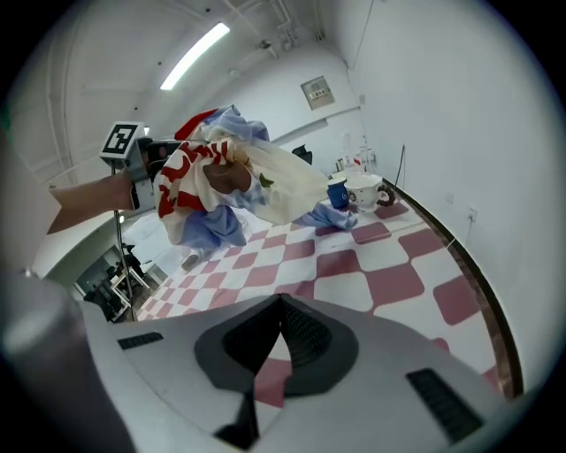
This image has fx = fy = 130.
Tell me if the checked cloth at pixel [389, 287] is nearer to the camera than 40cm. True or false?
True.
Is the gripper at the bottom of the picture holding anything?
No, the gripper at the bottom doesn't appear to be holding anything.
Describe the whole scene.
A wide-angle view looks over a gripper toward a table with a red and white checked covering, in a white-walled room with a bright ceiling light. An arm reaches in from the left near a second device with a square black-and-white marker, and a bundle of red, white and blue fabric is held up over the table. A blue cup and a white cup stand toward the far end, near the wall.
Depth estimate for the surface at [311, 297], please. Use cm.
22
At what distance from the camera does the surface at [309, 258] appear? Use cm.
30
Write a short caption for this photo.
Colorful fabric is held up over a checked table in a white room, seen from behind a gripper.
